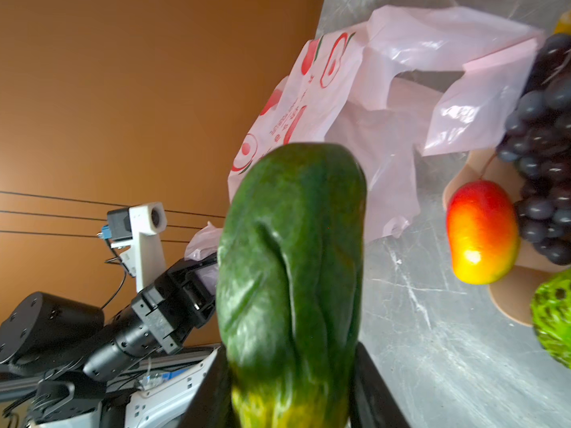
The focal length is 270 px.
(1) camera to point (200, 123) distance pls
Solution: 64.1 centimetres.
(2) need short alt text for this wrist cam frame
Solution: Robot gripper holding a green fruit above a table
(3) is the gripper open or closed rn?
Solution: It's partly open, with its fingers on either side of a big green fruit.
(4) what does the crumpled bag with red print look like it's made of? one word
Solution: Plastic
